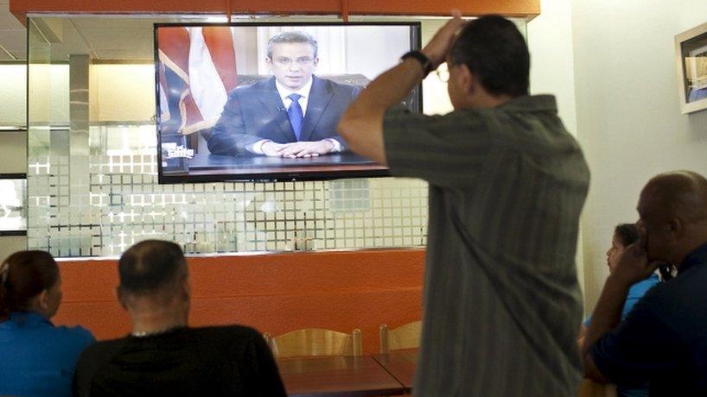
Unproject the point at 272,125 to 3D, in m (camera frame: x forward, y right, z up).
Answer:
(4.67, -0.47, 0.43)

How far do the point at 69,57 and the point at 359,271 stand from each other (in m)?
2.29

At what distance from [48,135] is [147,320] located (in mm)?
3172

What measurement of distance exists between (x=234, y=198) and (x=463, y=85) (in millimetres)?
3368

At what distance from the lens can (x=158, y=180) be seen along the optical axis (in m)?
4.62

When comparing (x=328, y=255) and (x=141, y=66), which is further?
(x=141, y=66)

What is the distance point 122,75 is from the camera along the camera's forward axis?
19.3 feet

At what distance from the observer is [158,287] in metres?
1.93

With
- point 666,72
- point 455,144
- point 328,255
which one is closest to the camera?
point 455,144

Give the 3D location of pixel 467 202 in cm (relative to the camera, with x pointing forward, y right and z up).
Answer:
(143, 20, -1)

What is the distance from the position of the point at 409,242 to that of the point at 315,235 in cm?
58

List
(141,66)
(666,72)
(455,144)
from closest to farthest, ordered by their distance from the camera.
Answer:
(455,144) → (666,72) → (141,66)

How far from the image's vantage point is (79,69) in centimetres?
510

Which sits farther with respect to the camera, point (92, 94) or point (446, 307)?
point (92, 94)

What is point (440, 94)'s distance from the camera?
4984 mm

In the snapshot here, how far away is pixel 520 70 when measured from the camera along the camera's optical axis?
1.52 metres

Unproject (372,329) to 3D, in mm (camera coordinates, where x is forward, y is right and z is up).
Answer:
(4605, 107, -754)

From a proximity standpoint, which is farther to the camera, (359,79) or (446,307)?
(359,79)

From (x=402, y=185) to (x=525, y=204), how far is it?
3500 mm

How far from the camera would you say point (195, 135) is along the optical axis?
4627 mm

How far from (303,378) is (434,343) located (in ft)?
4.51

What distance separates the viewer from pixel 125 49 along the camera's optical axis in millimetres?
5781

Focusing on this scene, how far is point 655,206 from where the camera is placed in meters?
2.20
